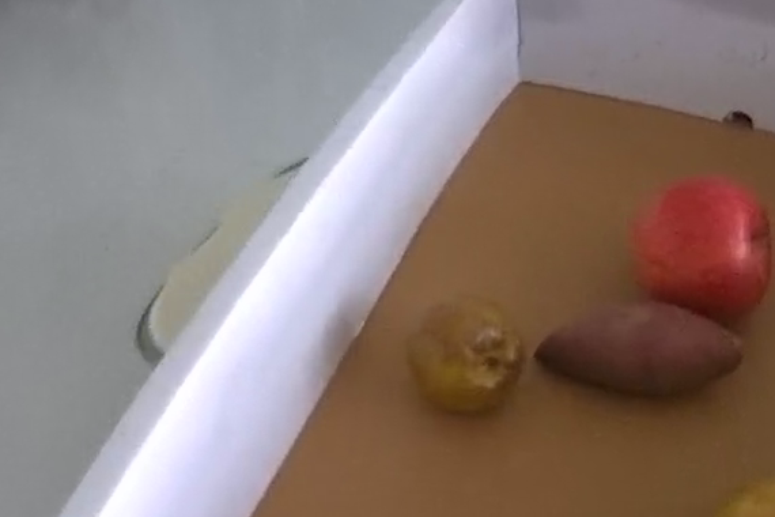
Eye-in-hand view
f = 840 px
With y pointing up, when moving the mouse from the yellow-brown pear to the red apple, is the vertical offset positive or negative? positive
Is there more horizontal room between the red apple and the right edge of the photo than between it and the left edge? no
A person stands in front of the camera, facing it. Which of their hands, right or left, is nearer to the sweet potato? left
Would choosing the yellow-brown pear be an error if the request was for whichever of the yellow-brown pear and the sweet potato is further right in the image? yes
If a robot misplaced the red apple onto the yellow-brown pear's location, which direction in the image fixes it, right or left? right
